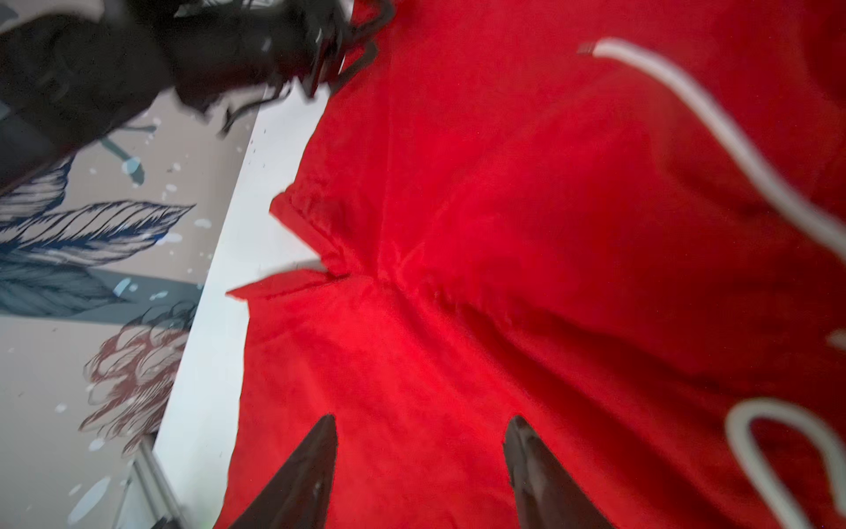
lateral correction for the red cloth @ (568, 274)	Right.
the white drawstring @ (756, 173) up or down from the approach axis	Up.
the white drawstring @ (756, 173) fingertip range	205 millimetres.
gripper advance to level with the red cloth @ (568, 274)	101 millimetres.
